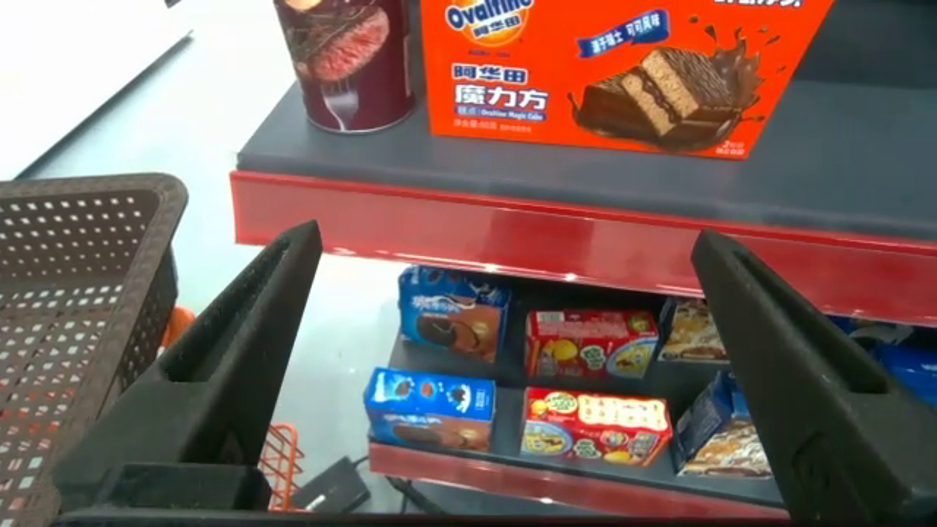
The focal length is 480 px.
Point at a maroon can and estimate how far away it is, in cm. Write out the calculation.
Location: (346, 35)
Endpoints: (294, 68), (408, 61)
Apparent span = √((408 − 294)² + (68 − 61)²) = 114 px
True span ≈ 6.0 cm
Depth = focal length × true span / apparent span = 480 × 6.0 / 114 = 25.3 cm
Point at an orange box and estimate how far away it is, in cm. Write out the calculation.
Location: (646, 75)
Endpoints: (428, 79), (788, 79)
Apparent span = 788 − 428 = 360 px
True span ≈ 16.9 cm
Depth = focal length × true span / apparent span = 480 × 16.9 / 360 = 22.5 cm
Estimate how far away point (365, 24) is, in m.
0.231
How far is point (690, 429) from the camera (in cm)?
49.0
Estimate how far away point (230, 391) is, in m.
0.081
